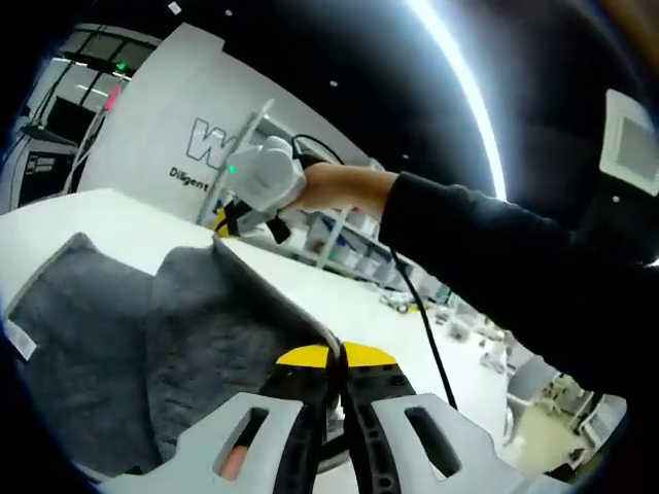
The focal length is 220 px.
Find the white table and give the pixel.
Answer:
(309, 278)

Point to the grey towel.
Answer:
(124, 349)

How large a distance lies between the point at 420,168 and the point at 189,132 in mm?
3524

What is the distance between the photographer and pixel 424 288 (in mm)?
5301

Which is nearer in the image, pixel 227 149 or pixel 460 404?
pixel 460 404

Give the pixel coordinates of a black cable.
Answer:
(428,331)

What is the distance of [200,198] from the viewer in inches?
85.85

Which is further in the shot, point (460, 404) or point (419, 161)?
point (419, 161)

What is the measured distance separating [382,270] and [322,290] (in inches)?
125.27

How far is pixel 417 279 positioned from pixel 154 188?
5.39 m

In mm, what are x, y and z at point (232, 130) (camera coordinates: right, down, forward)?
(-1225, -1409, 2167)

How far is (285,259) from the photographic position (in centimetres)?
114.9

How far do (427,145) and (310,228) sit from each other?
7.179ft

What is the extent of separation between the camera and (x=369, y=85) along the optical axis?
2.07m

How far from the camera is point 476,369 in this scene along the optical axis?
0.53 metres

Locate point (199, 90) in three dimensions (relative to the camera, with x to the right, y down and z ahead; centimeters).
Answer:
(-155.9, -182.0, 167.9)

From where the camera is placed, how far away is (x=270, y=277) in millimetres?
689

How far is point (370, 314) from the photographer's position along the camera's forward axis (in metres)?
0.79

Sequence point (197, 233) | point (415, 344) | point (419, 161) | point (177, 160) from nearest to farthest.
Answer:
point (415, 344)
point (197, 233)
point (177, 160)
point (419, 161)

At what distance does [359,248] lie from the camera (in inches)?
161.28
